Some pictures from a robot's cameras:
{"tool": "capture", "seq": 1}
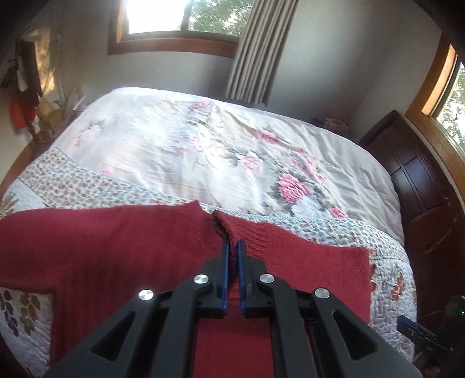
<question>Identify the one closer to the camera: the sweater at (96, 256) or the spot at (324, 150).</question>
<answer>the sweater at (96, 256)</answer>
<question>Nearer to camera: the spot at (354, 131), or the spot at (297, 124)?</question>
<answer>the spot at (297, 124)</answer>
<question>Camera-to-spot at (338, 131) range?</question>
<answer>135 centimetres</answer>
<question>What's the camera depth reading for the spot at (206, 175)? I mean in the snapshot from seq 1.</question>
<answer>60 centimetres</answer>
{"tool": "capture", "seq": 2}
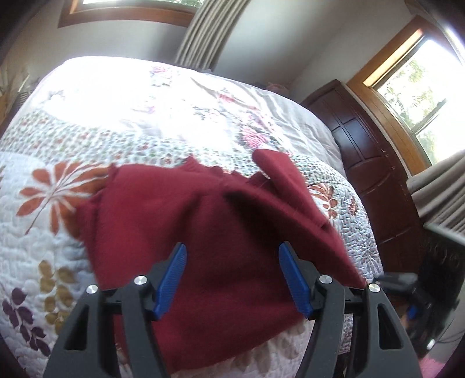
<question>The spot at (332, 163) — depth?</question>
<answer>93 centimetres</answer>
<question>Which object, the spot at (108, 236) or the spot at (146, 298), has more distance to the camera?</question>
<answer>the spot at (108, 236)</answer>
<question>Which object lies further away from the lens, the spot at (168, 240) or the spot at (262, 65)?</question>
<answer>the spot at (262, 65)</answer>
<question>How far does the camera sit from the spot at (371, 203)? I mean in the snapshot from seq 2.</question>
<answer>88 centimetres</answer>
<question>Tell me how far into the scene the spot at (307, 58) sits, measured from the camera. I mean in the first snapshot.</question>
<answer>104 centimetres</answer>
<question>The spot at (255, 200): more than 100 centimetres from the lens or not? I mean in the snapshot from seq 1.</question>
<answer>no</answer>
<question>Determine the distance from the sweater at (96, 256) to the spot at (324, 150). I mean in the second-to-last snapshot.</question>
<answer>98 centimetres</answer>
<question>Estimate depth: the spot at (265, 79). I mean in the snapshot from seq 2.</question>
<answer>157 centimetres</answer>
